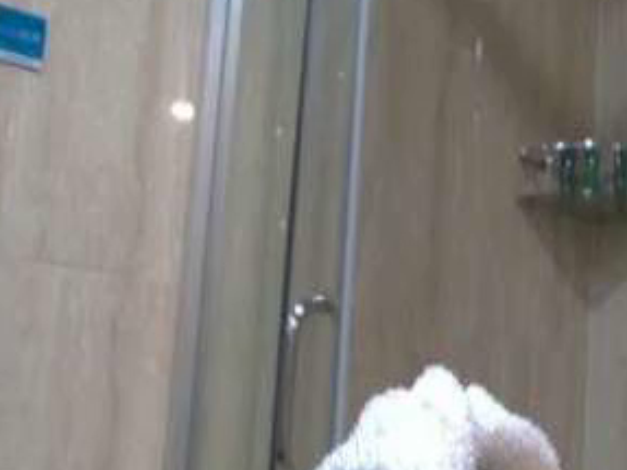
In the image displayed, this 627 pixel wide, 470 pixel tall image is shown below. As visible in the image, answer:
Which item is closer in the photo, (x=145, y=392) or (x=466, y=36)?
(x=145, y=392)

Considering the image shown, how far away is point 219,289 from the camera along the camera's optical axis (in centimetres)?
112.3

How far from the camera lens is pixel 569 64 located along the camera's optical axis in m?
1.480

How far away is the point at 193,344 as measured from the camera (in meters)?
1.105

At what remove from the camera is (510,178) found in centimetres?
140.0

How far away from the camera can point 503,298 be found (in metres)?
1.370

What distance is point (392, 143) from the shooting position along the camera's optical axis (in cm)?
131.0

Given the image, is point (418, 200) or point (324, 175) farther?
point (418, 200)

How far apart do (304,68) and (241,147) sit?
36.5cm

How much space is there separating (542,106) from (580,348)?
390mm

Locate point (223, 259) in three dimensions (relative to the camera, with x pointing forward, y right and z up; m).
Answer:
(1.130, -0.134, -0.029)

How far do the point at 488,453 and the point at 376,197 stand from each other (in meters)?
1.093

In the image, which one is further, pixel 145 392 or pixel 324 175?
pixel 145 392

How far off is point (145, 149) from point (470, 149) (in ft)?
2.008

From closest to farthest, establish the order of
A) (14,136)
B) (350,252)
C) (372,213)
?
(350,252) < (14,136) < (372,213)

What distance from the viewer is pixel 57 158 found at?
1.094 meters

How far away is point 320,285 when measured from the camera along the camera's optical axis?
76.4 centimetres

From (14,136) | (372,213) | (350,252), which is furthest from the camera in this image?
(372,213)

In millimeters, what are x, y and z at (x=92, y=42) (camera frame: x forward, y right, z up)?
(1128, -327, 217)

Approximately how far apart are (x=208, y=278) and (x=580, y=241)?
2.609 ft

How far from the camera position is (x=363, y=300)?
1.254 meters

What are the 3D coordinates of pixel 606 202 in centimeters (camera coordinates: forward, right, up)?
(136.2, 58.8, 5.0)

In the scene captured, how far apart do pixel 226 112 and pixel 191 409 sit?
0.351m
